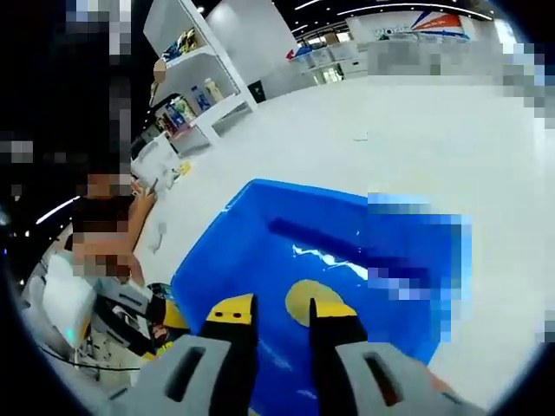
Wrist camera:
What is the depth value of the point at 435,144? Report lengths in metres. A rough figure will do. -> 0.22 m
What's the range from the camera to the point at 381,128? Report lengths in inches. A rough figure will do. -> 12 in
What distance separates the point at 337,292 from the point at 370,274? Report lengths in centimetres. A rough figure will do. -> 4 cm
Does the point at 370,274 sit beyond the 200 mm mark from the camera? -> no
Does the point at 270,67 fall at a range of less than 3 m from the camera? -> yes
